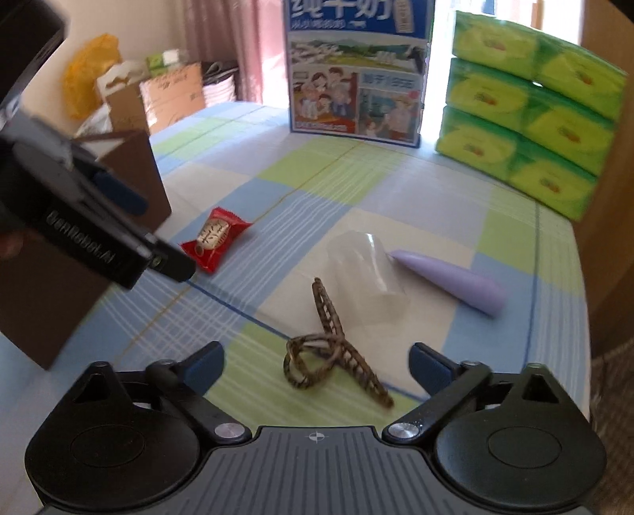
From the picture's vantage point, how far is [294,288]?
25.4 cm

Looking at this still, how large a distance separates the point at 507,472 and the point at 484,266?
26.6 cm

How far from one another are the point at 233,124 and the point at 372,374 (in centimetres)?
54.1

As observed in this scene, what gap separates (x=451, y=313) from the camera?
0.231 m

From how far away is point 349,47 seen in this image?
342 millimetres

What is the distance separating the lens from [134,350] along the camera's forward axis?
0.693ft

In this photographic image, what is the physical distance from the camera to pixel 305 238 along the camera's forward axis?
29.5cm

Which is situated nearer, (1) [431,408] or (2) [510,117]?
(1) [431,408]

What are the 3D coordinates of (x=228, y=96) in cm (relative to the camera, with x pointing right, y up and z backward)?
(-47.8, 94.9, -132.8)

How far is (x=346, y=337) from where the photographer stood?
221 mm

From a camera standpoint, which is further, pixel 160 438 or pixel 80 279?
pixel 80 279

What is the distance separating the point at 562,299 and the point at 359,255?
225 mm

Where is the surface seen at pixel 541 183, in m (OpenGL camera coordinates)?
(0.323, 0.130, -0.322)

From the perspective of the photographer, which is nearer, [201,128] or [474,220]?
[474,220]

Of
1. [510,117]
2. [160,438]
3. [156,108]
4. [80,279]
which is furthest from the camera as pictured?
[156,108]

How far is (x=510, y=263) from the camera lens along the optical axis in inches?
10.49

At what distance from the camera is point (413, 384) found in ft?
0.632

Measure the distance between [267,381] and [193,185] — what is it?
0.990 ft

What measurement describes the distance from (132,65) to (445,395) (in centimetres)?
177.5

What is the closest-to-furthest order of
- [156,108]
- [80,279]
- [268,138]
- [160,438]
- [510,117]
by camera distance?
[160,438] → [80,279] → [510,117] → [268,138] → [156,108]

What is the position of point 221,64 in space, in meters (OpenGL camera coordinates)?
(-0.492, 1.076, -1.187)

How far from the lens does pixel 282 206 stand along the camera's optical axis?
0.331m

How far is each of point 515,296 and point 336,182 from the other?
0.250 m
